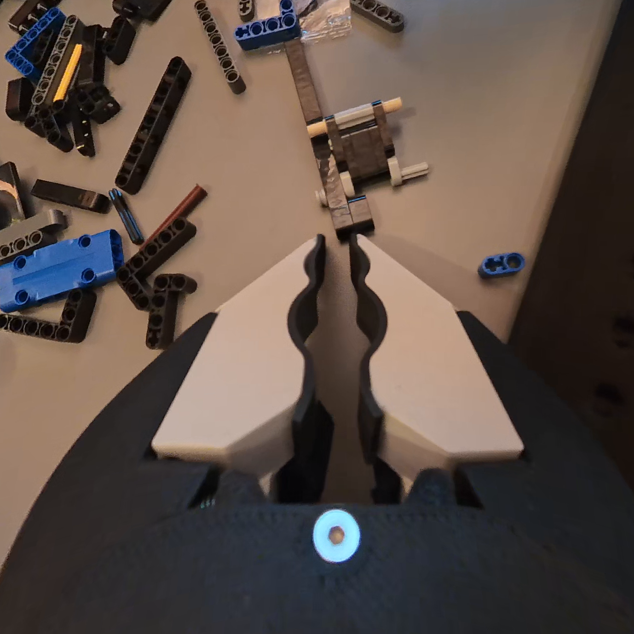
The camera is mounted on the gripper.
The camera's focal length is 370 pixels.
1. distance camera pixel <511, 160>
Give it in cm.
14.1 centimeters
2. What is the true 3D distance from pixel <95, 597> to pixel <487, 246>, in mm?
143 millimeters
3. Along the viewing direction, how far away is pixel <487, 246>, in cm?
14.0 centimeters
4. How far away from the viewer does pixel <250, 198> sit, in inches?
6.5 inches
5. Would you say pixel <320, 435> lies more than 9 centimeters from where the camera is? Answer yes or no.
yes
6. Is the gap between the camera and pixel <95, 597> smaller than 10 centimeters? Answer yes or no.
yes
